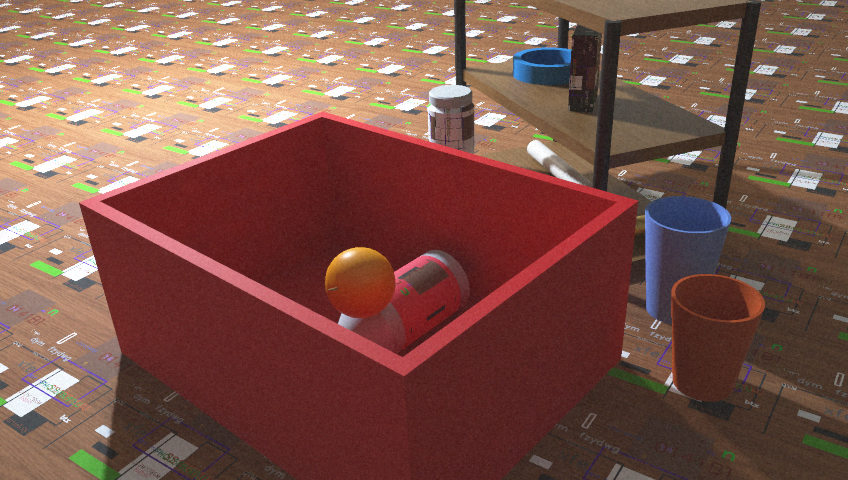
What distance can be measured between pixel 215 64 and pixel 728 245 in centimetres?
122.1

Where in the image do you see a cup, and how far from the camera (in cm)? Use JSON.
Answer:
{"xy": [679, 246], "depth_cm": 72.9}

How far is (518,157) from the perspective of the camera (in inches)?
45.00

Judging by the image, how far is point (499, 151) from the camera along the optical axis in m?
1.166

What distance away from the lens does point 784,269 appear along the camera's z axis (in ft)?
2.847

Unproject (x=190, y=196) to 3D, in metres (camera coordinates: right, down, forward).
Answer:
(-0.235, -0.044, 0.769)

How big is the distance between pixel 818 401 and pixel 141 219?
0.644 metres

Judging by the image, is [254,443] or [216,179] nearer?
[254,443]

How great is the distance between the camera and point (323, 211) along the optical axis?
920 millimetres

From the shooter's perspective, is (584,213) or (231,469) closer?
(231,469)

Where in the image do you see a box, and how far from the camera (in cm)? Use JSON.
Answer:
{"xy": [584, 69], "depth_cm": 88.0}

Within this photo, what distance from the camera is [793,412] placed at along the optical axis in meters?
0.663

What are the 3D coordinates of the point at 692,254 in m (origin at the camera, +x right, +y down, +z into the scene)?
(0.257, 0.014, 0.730)

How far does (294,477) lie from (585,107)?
1.765ft

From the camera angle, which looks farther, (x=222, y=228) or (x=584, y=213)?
(x=222, y=228)

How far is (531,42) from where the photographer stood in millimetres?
1779

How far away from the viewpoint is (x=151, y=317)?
0.686 metres

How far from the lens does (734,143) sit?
2.732 ft

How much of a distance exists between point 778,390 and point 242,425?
1.563ft
